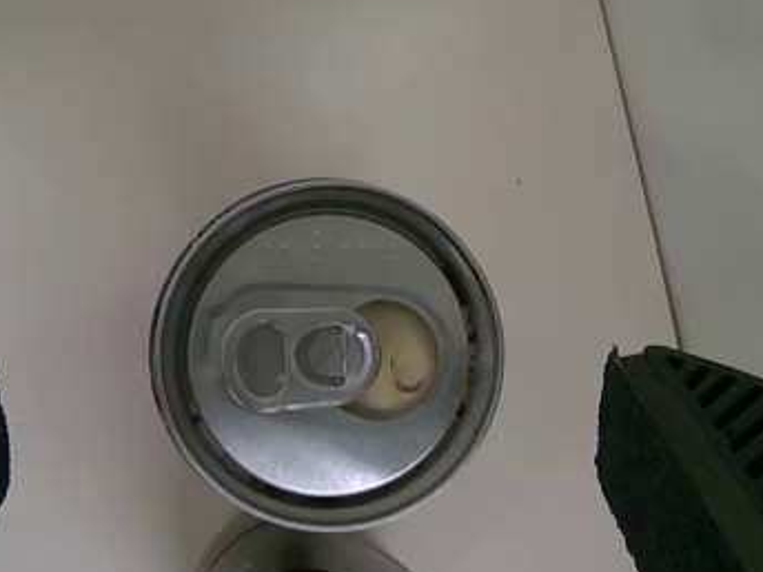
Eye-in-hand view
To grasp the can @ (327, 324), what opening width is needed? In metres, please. 0.054 metres
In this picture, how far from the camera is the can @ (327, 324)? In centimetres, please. 13.4 centimetres
